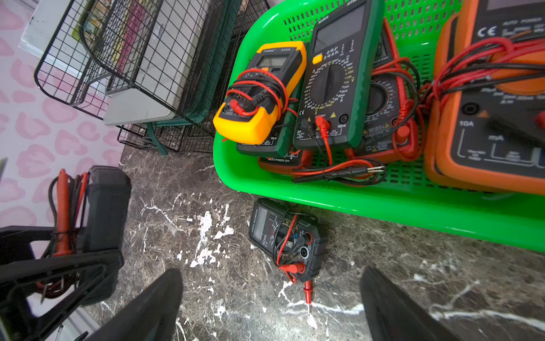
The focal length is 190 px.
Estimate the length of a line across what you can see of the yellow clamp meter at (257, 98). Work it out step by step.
Real span ≈ 14.6 cm
Edges: (229, 139), (298, 41)
Span in pixels = √((298 - 229)² + (139 - 41)²) = 120 px
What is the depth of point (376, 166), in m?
0.19
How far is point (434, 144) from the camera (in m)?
0.20
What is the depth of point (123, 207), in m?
0.18
